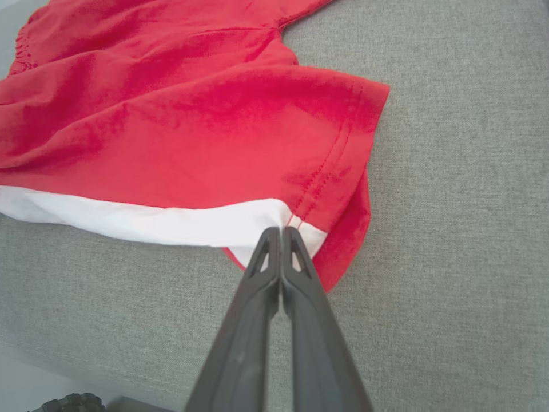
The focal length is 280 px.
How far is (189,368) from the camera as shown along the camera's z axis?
6.37 inches

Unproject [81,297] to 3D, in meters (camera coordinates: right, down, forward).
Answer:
(-0.127, 0.060, 0.189)

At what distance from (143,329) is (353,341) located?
0.407 feet

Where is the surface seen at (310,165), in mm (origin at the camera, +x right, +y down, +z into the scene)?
(19, -21, 143)

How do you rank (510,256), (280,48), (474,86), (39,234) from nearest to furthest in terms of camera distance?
1. (510,256)
2. (474,86)
3. (280,48)
4. (39,234)

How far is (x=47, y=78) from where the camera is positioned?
20.0cm

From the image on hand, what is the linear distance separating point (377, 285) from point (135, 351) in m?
0.147

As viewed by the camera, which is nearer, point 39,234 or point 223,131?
point 223,131

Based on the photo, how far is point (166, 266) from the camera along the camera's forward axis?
17.4 centimetres

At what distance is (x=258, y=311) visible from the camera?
0.225ft

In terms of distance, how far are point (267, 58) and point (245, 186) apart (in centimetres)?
8.8

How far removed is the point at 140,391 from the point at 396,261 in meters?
0.169

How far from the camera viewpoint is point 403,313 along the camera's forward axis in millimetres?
134

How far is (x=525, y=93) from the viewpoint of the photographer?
0.141 metres

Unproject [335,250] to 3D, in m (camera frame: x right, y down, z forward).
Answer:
(0.031, 0.023, 0.142)

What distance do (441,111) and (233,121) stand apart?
4.67 inches

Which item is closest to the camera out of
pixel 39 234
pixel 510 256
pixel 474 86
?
pixel 510 256

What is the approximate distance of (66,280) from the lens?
19.5cm

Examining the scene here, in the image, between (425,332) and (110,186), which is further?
(110,186)

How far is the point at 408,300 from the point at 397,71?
0.131 m

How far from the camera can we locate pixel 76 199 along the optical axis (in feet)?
0.616

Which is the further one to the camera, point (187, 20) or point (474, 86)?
point (187, 20)

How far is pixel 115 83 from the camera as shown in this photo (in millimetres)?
199
